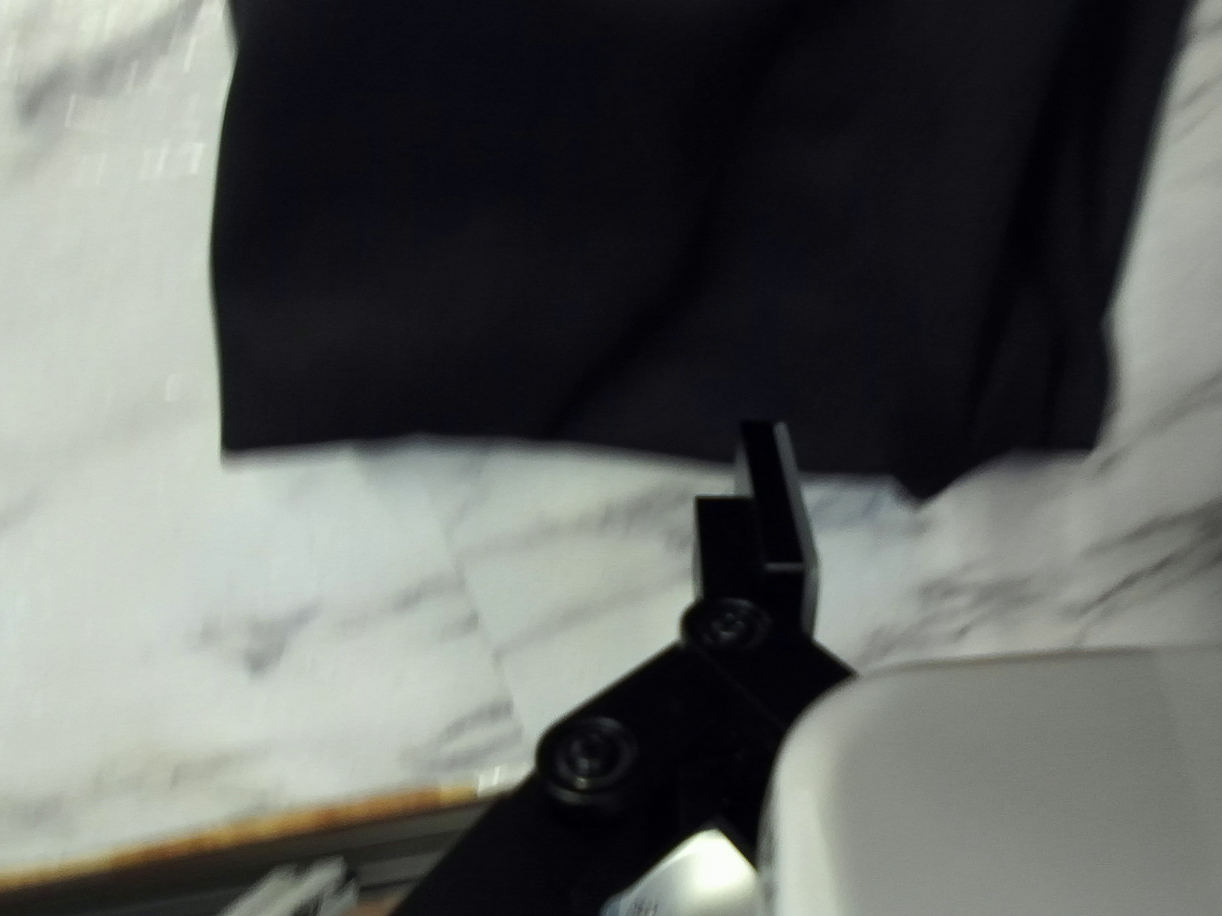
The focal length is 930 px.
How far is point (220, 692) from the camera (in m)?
0.321
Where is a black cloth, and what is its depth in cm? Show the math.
Position in the image: (639, 203)
Edges: (213, 229), (1128, 229)
Size in the image = 1128 - 213 = 915 px
Real size ~ 23.6 cm
Depth = focal length * real size / size in the image = 930 * 23.6 / 915 = 24.0 cm
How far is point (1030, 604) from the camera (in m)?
0.307
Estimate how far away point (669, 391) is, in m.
0.253
